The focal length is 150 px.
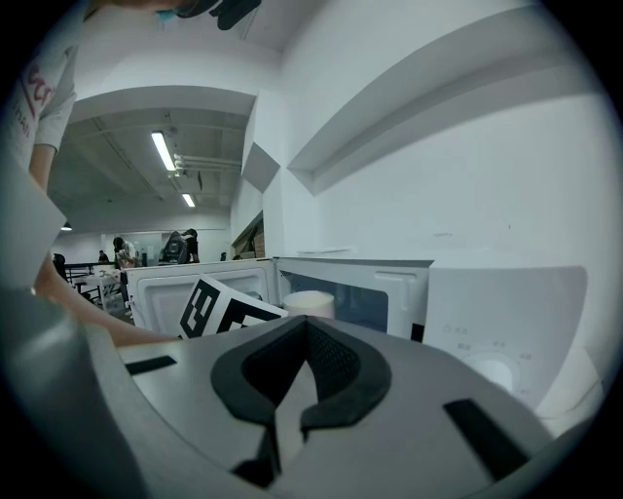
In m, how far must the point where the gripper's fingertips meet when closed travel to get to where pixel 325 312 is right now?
0.108

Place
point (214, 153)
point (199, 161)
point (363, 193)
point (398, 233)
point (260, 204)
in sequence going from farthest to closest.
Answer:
point (214, 153), point (199, 161), point (260, 204), point (363, 193), point (398, 233)

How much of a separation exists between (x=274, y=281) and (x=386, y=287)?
296mm

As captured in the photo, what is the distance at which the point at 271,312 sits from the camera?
4.95 inches

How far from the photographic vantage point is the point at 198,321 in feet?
0.330

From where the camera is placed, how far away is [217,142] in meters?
2.212

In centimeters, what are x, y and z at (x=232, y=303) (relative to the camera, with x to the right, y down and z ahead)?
(-6.4, 4.6, 10.5)

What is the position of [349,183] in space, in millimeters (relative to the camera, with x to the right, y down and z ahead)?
(165, -269, 595)

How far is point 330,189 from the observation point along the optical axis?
70.4 cm

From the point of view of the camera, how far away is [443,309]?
6.9 cm

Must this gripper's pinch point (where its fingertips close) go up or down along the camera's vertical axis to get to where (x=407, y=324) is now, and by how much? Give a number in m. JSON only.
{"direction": "down", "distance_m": 0.019}

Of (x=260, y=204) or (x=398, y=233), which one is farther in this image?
(x=260, y=204)

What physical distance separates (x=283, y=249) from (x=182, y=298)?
51.7 centimetres

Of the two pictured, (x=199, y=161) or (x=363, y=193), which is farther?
(x=199, y=161)

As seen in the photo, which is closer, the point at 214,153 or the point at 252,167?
the point at 252,167

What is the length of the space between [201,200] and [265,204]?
16.569 ft

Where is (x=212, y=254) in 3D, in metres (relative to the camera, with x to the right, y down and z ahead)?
(-3.508, 0.310, 4.640)

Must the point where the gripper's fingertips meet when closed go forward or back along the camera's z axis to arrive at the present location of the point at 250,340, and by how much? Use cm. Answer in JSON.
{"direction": "back", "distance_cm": 3.7}

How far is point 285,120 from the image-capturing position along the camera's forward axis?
2.441ft

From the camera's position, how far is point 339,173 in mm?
644

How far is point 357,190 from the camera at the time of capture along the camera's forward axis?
564mm

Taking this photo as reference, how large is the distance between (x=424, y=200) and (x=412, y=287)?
383 millimetres

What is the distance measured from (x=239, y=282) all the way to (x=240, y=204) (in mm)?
2679

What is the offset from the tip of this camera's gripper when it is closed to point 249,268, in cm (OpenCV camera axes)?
(-14.2, 0.1, 23.0)

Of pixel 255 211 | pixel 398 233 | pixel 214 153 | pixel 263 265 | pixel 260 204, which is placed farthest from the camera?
pixel 214 153

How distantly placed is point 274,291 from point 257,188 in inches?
36.78

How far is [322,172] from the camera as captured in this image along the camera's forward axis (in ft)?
2.448
